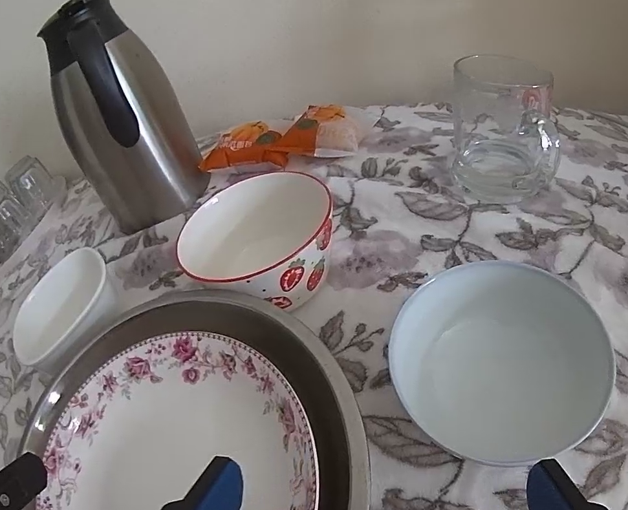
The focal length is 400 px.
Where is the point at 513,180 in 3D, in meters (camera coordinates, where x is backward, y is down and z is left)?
(-0.300, -0.070, -0.161)

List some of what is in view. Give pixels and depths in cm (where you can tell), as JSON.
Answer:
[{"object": "glass mug", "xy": [504, 134]}, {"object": "pale blue round bowl", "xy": [504, 361], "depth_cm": 19.6}]

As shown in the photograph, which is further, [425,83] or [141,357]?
[425,83]

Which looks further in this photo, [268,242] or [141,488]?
[268,242]

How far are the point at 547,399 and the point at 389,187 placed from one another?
0.223 m

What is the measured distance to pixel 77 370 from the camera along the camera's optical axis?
9.06 inches

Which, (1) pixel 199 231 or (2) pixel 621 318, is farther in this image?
(1) pixel 199 231

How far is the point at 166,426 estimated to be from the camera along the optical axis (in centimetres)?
21.3

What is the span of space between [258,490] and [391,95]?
0.506 m

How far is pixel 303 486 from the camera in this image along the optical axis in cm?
15.4

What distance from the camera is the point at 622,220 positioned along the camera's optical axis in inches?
10.69

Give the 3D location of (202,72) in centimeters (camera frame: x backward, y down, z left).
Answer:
(-52.7, -27.3, 16.9)

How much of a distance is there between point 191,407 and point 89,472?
3.32 inches

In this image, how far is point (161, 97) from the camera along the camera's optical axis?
1.211ft

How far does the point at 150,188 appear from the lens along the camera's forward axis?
395 millimetres

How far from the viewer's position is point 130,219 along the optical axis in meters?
0.412

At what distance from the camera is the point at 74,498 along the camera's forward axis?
0.583ft

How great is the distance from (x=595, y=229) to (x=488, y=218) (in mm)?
95
